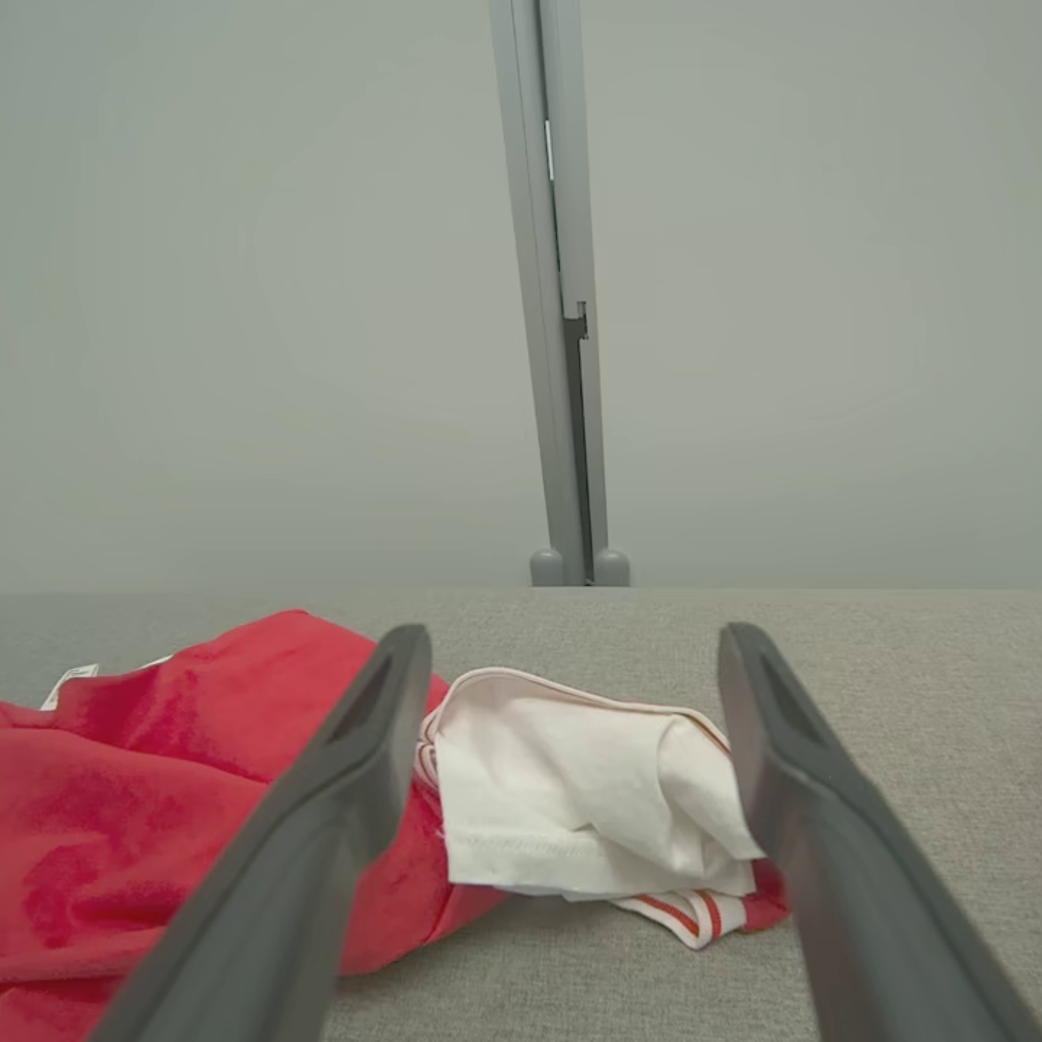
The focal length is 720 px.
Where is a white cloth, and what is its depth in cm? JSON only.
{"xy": [583, 779], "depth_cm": 22.7}
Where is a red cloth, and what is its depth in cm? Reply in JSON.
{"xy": [57, 819], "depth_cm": 28.7}
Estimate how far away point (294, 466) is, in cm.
81.9
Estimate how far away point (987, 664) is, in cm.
36.6
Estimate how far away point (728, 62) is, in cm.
56.5
